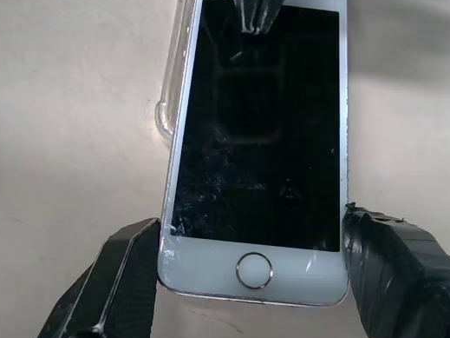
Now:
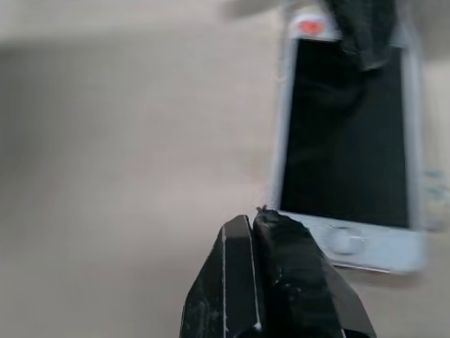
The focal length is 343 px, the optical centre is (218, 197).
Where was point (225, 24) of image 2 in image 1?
out of view
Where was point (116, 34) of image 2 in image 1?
out of view
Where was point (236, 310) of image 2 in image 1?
on the gripper
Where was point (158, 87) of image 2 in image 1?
out of view
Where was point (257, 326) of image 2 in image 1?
on the gripper
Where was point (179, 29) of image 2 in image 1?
out of view
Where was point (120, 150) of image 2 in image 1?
out of view
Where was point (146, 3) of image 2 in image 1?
out of view
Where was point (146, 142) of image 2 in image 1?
out of view
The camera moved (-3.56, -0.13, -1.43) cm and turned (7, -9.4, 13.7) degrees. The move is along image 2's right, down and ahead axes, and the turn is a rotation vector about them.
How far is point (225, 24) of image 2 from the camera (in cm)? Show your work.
Same point in image 1: out of view, so can't triangulate
Estimated depth ≈ 16.8 cm
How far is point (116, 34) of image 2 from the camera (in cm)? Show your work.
Same point in image 1: out of view, so can't triangulate
Estimated depth ≈ 17.2 cm
